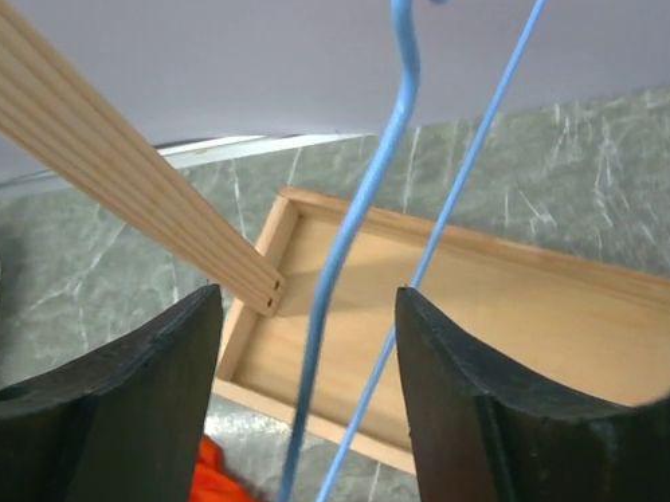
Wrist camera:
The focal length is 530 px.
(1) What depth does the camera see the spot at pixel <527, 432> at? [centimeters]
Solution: 5.1 cm
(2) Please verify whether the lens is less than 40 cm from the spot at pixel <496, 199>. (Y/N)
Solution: N
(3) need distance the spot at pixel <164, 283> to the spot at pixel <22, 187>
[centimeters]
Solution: 29.8 cm
